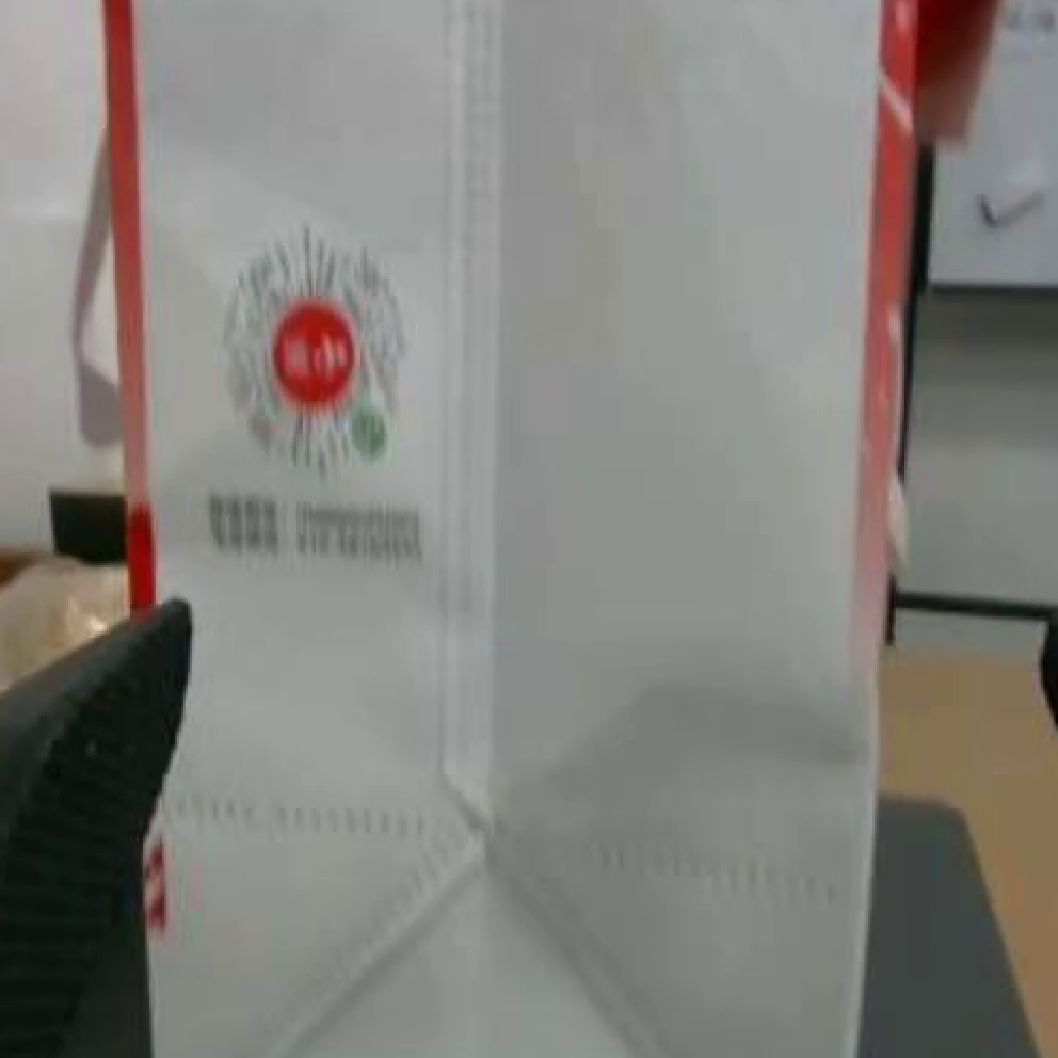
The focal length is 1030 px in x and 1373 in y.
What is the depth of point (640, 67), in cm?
23.1
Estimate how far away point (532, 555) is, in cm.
25.8
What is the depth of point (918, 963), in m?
0.41
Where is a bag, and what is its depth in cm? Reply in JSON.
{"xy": [517, 152], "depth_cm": 24.4}
